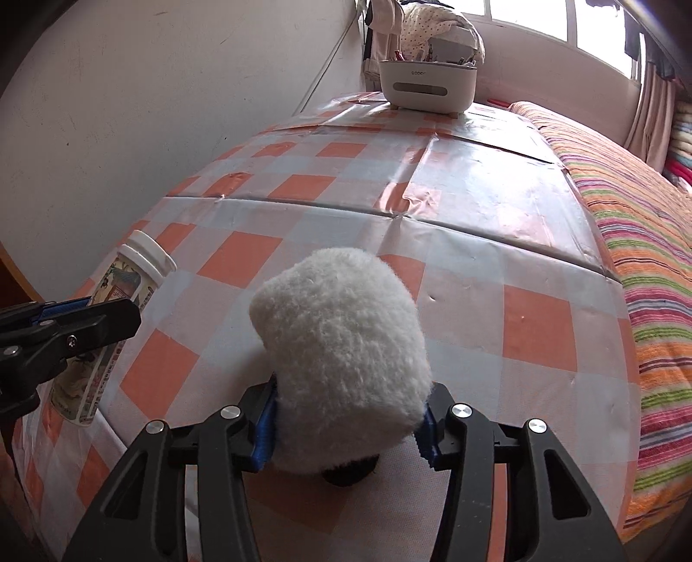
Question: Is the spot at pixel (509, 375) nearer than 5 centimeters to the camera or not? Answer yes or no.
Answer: No.

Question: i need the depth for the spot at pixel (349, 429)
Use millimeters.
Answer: About 74 millimeters.

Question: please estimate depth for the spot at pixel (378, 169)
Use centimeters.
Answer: About 27.2 centimeters.

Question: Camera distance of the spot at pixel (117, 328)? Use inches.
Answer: About 3.3 inches.

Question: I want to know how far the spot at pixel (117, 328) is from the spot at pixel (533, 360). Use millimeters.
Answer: About 212 millimeters.

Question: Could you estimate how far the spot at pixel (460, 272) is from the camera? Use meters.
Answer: About 0.167 meters.

